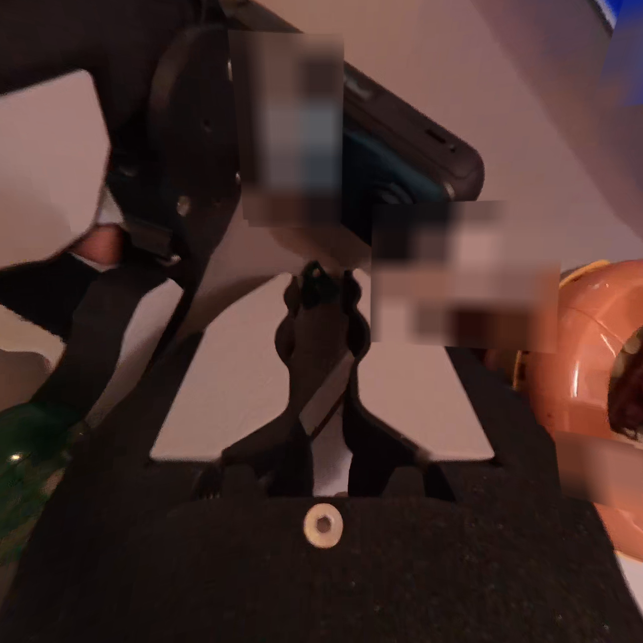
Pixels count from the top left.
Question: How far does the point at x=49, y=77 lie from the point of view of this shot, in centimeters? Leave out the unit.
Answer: 4.8

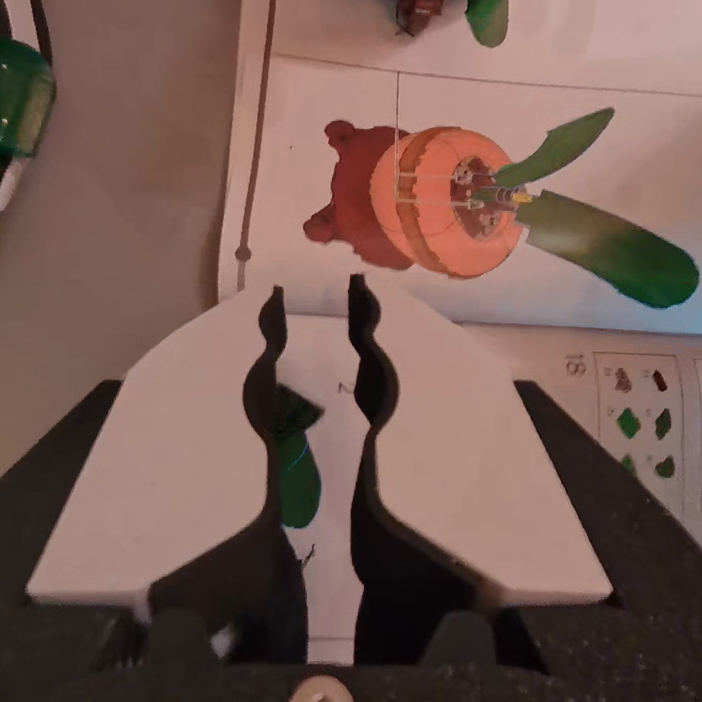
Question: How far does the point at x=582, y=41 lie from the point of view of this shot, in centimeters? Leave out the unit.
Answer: 21.0

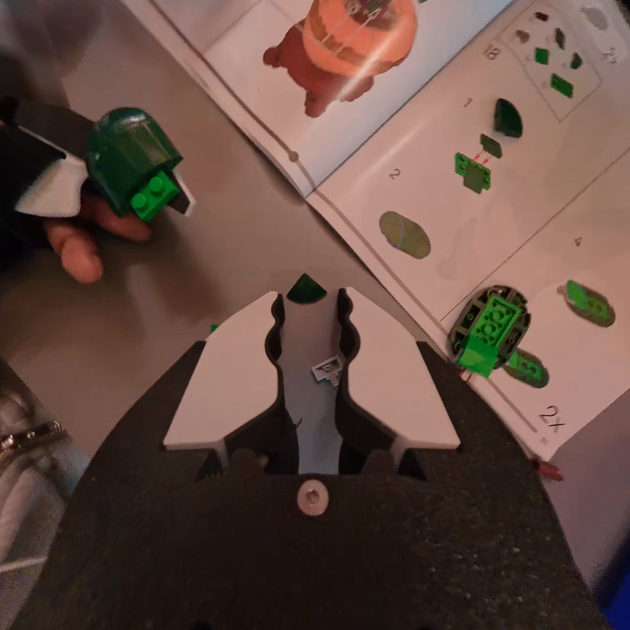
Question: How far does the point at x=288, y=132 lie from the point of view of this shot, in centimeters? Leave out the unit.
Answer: 13.2

